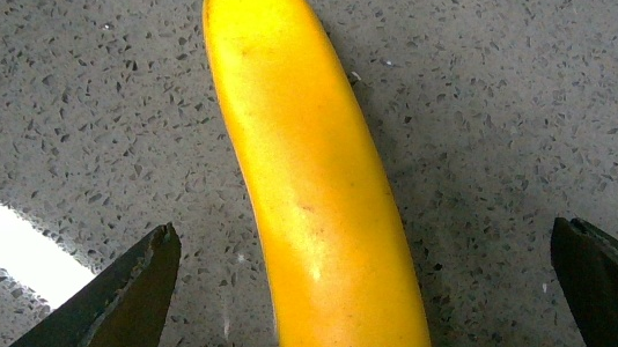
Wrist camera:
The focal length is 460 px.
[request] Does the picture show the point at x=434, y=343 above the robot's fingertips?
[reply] no
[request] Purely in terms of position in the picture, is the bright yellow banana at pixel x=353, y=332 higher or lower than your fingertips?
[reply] lower
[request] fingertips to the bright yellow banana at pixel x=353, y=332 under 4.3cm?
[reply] yes
